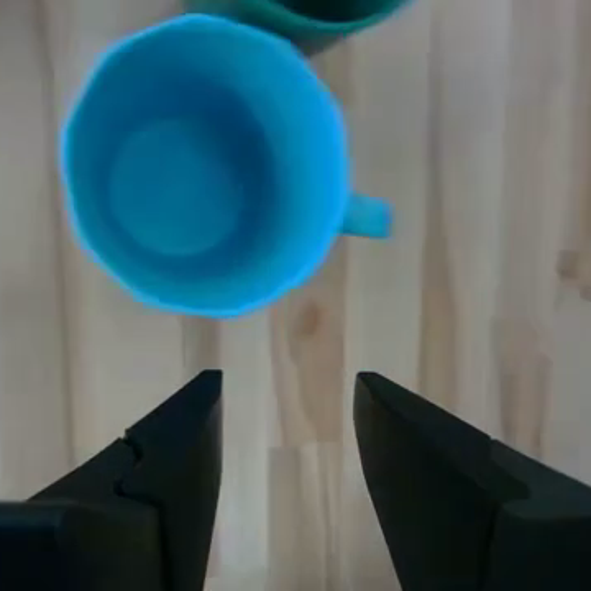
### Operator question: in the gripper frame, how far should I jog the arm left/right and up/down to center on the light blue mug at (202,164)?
0.029 m left, 0.030 m up

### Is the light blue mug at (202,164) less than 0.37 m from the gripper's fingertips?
Yes

